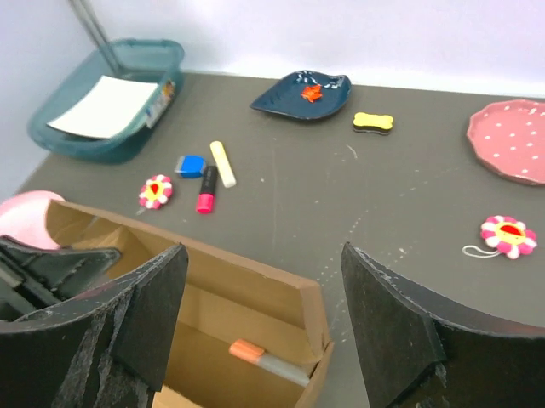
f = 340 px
[request] To center the gripper on the orange cap, go left or right?
(A) left
(B) right
[reply] (A)
[request] Which way to the brown cardboard box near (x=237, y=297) from the tool tip, left or right?
(A) right
(B) left
[reply] (B)
[request] how much further forward from the gripper tips to the orange cap
(A) 0.533 meters
(B) 0.254 meters
(C) 0.121 meters
(D) 0.058 meters
[reply] (D)
[request] How far does the hand have to reach forward to get level with the brown cardboard box?
(A) 0.026 meters
(B) 0.113 meters
(C) 0.013 meters
(D) 0.054 meters
[reply] (B)
